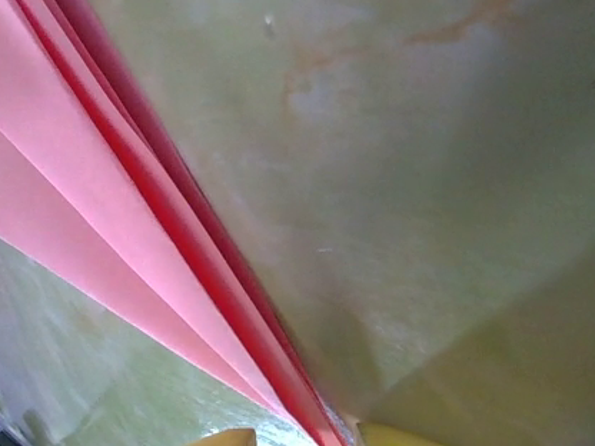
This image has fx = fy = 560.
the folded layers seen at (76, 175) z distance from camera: 111 mm.
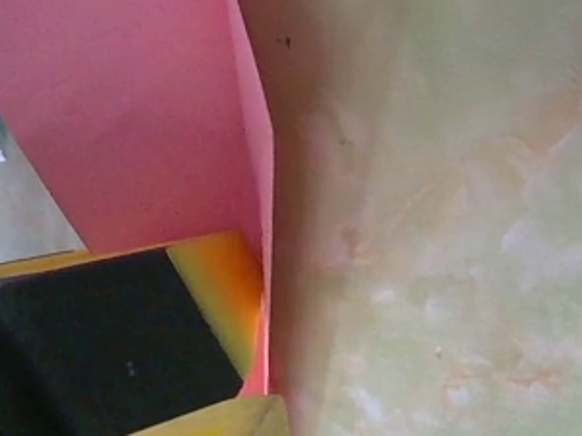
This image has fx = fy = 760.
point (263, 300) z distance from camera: 198 mm.
